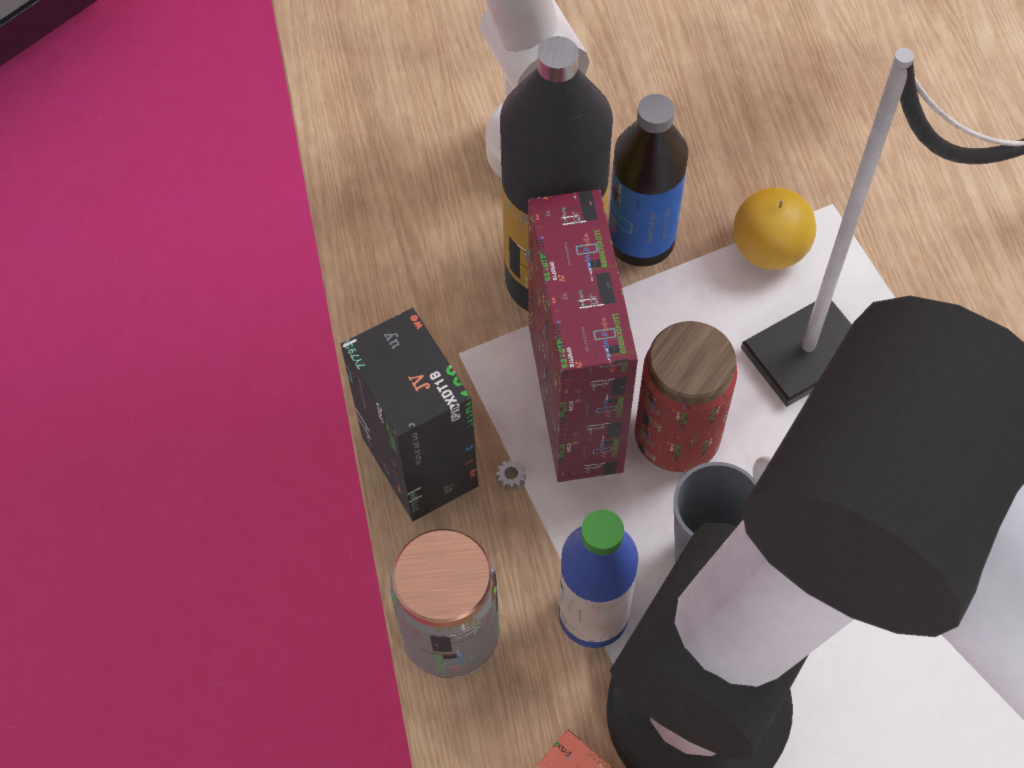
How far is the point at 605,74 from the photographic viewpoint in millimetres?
1495

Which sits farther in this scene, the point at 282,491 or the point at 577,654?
the point at 282,491

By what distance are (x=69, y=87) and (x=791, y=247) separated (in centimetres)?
167.5

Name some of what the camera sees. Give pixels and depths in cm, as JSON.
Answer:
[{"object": "jar", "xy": [446, 603], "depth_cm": 110.3}]

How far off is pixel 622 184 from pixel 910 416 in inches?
26.02

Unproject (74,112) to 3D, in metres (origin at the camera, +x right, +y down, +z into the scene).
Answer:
(-0.745, -0.463, 2.594)

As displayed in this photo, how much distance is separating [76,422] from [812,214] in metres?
1.360

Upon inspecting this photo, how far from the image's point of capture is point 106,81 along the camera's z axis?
2.624 metres

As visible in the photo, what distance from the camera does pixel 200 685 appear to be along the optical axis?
2.129 meters

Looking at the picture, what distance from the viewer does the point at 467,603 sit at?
3.619 ft

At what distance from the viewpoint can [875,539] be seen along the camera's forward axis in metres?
0.655

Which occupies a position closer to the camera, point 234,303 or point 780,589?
point 780,589

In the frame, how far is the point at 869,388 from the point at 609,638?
0.571m

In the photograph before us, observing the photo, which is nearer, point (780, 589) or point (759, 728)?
point (780, 589)

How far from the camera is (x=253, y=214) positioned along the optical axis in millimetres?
2493

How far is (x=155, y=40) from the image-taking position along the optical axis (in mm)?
2665

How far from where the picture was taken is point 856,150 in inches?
57.05

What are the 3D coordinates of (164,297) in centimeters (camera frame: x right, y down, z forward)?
(-55.3, -13.8, 242.2)
